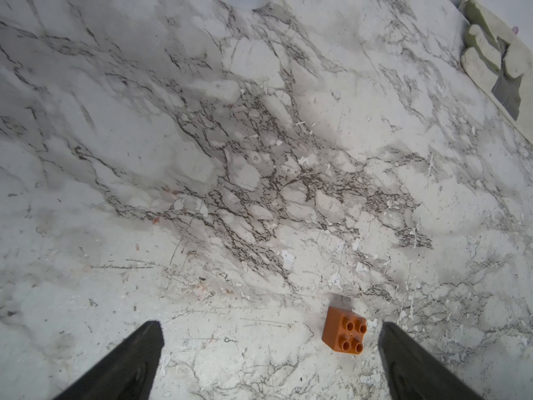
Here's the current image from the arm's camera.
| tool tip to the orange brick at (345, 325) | 0.137 m |
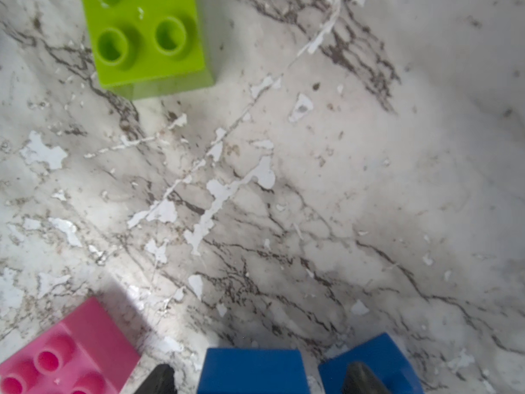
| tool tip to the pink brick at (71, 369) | 0.064 m |
